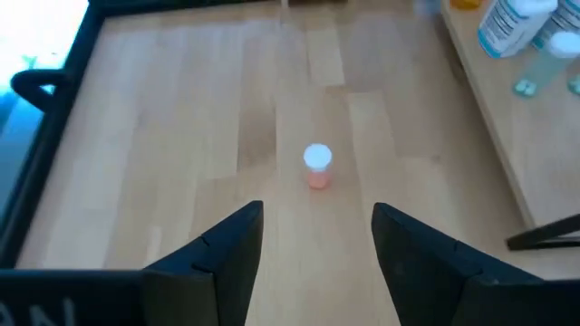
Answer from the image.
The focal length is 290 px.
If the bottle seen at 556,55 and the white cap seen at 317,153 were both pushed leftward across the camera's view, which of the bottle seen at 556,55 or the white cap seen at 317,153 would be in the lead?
The white cap
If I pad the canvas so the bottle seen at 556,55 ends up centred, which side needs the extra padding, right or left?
Right
